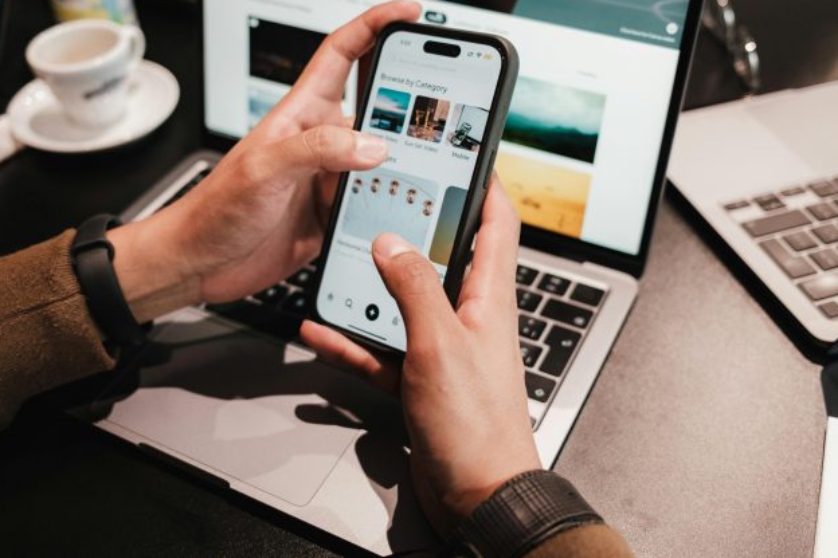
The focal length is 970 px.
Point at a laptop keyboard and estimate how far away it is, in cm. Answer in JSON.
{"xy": [537, 318], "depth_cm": 49.9}
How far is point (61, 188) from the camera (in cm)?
61.1
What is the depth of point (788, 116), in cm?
60.9
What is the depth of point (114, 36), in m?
0.618
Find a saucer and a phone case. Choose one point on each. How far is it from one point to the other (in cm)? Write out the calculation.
Saucer: at (75, 138), depth ≈ 62.9 cm
Phone case: at (476, 181), depth ≈ 45.3 cm
Offset in the image plane ≈ 24.9 cm
Depth offset = 62.9 − 45.3 = 17.6 cm
Straight-line distance = √(offset in the image plane² + depth offset²) = √(24.9² + 17.6²) = 30.5 cm
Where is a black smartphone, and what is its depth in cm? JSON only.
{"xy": [418, 171], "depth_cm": 46.8}
